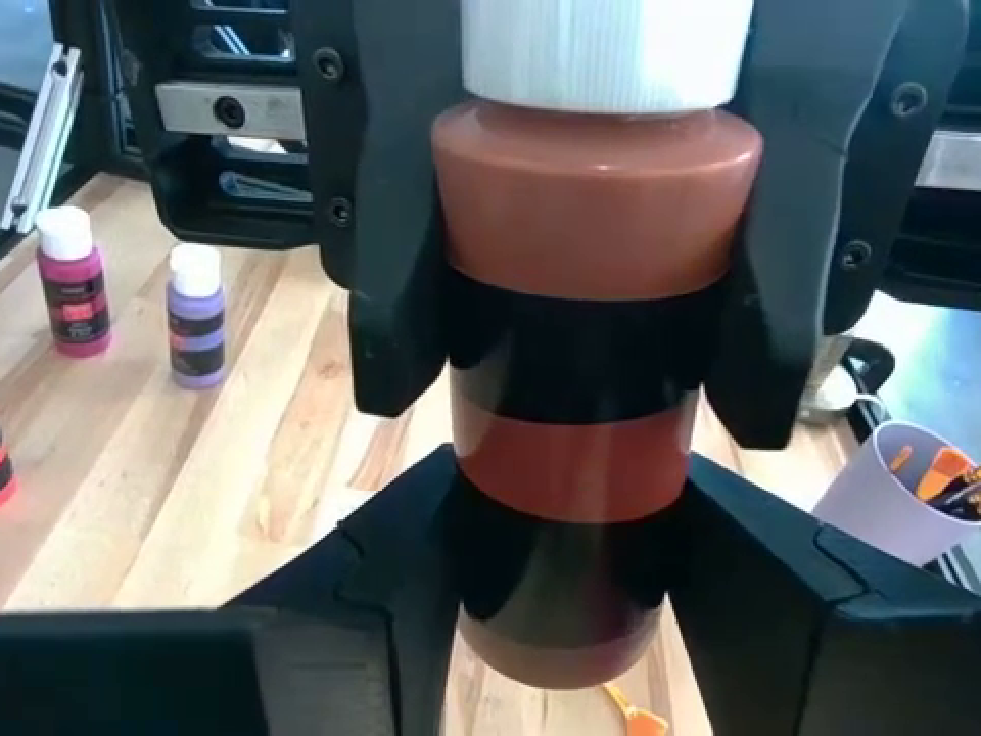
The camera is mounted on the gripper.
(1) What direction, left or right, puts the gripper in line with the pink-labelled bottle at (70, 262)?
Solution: left
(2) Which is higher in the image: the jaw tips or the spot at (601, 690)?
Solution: the jaw tips
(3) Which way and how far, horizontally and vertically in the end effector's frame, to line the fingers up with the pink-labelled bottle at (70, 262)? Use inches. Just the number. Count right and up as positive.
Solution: (-10.8, -1.1)
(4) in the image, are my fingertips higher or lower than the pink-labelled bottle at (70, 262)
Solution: lower
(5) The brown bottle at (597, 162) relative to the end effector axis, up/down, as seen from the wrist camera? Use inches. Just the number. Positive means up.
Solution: 2.0
